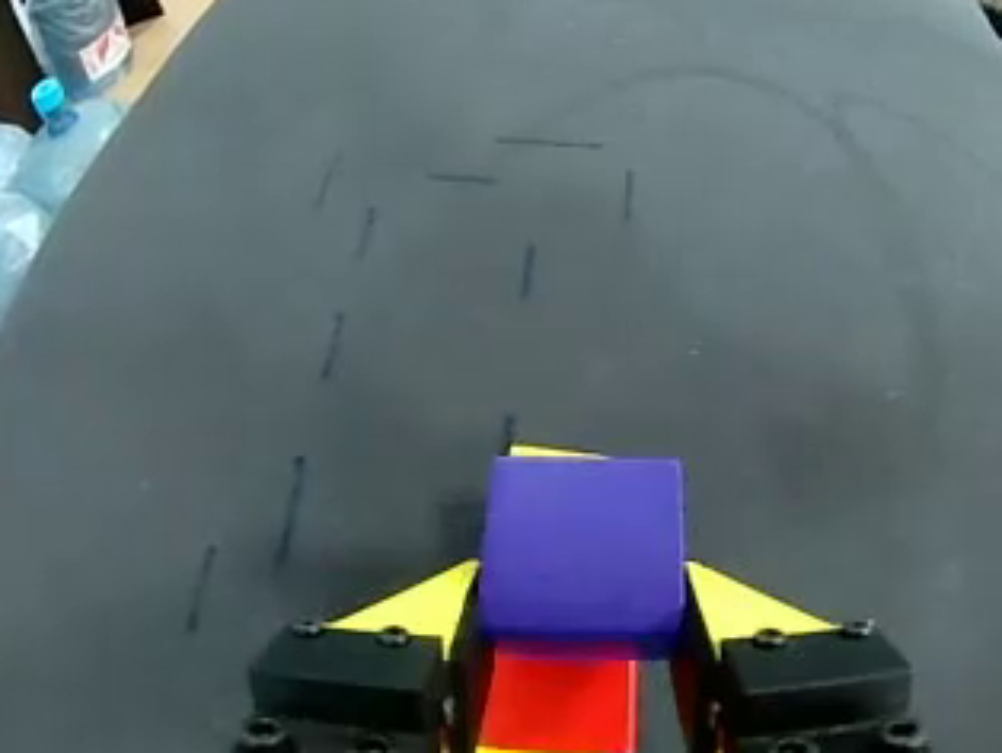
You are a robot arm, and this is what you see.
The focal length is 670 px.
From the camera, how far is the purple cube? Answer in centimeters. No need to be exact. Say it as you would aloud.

Ten centimetres.

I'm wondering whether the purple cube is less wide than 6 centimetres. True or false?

True.

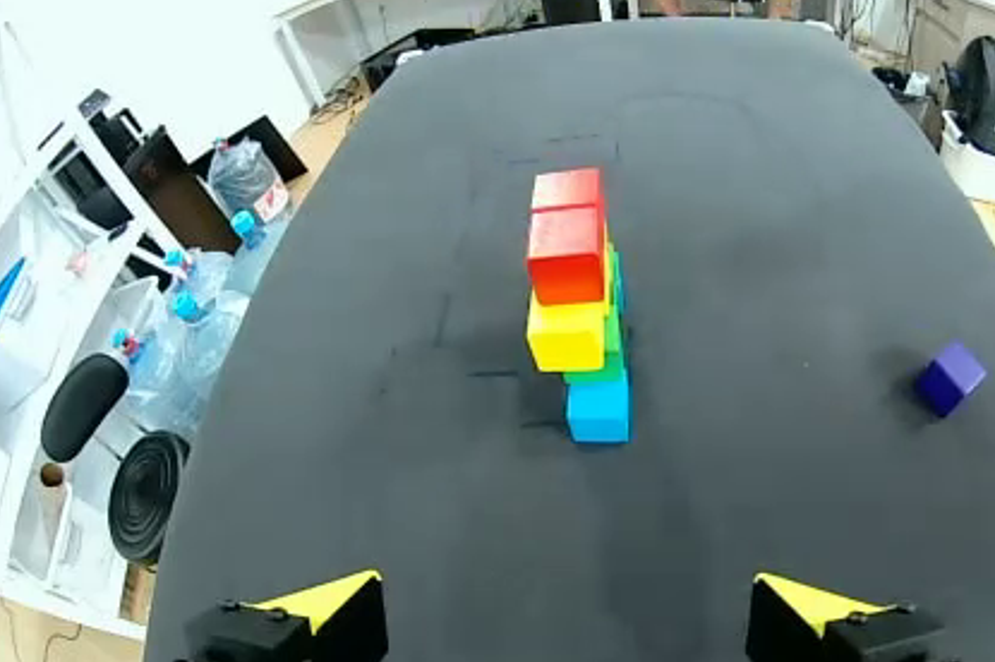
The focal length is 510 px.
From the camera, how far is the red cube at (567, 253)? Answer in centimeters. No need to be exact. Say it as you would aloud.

Twenty centimetres.

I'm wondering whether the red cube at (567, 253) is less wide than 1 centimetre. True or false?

False.

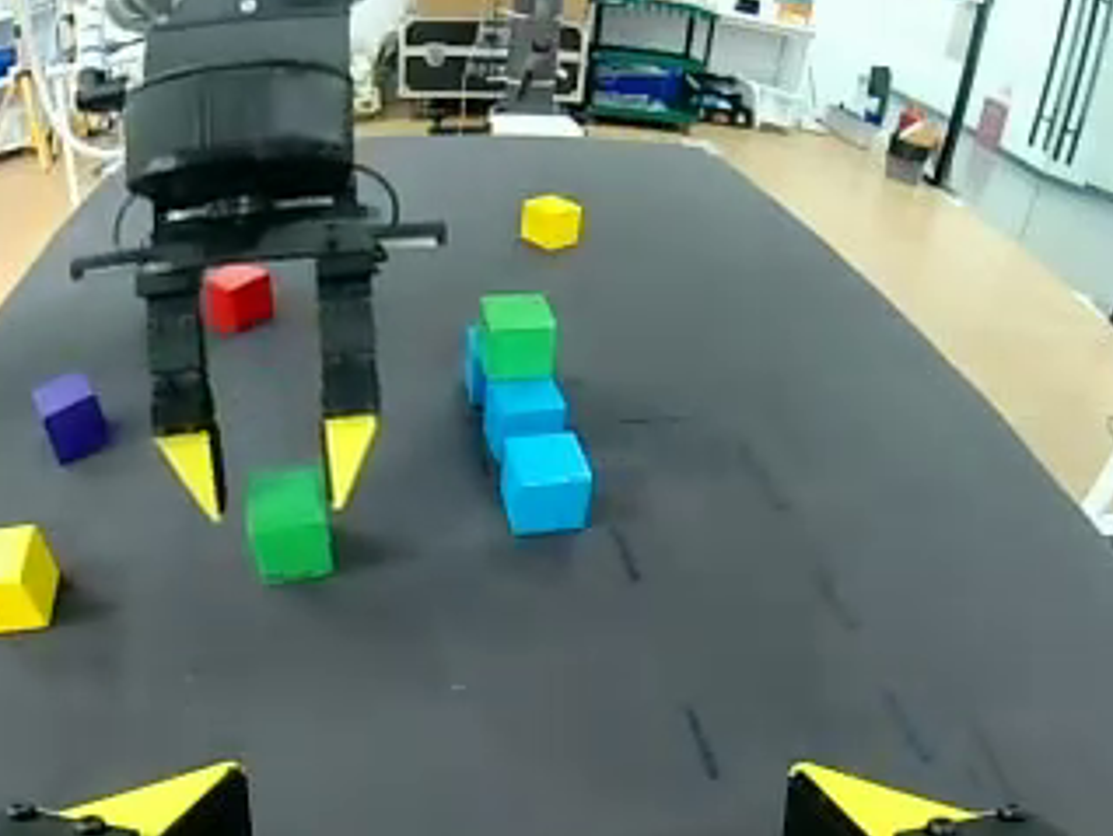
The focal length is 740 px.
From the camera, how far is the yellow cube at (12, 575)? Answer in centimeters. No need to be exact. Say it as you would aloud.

Twenty-two centimetres.

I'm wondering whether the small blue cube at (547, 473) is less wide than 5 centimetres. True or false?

True.

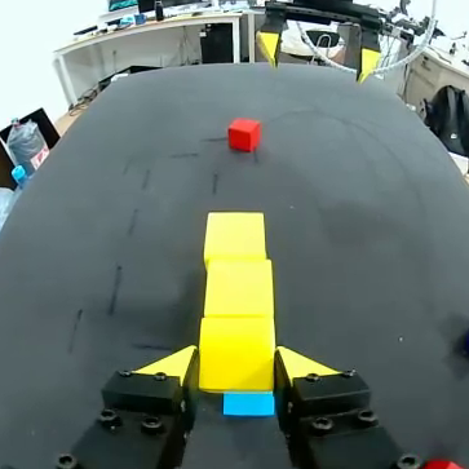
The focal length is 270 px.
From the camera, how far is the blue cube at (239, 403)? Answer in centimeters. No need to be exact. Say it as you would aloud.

Fourteen centimetres.

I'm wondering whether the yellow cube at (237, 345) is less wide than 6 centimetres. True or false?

True.

